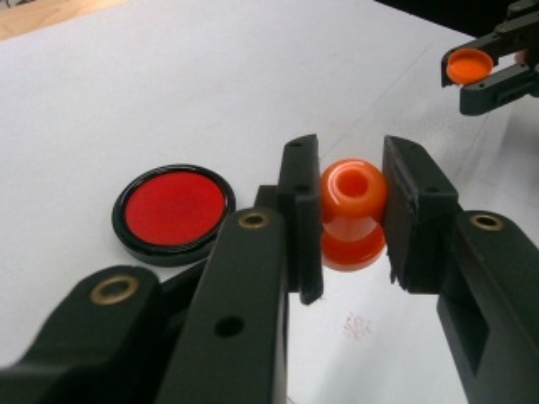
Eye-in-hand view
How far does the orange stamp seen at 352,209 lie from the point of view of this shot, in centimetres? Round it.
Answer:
Roughly 10 centimetres.
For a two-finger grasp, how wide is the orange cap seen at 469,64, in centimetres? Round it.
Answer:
Roughly 3 centimetres.
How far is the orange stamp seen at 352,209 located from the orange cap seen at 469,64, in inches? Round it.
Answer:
Roughly 7 inches.
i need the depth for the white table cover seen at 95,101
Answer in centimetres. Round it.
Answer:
Roughly 28 centimetres.
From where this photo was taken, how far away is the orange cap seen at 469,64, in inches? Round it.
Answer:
Roughly 9 inches.
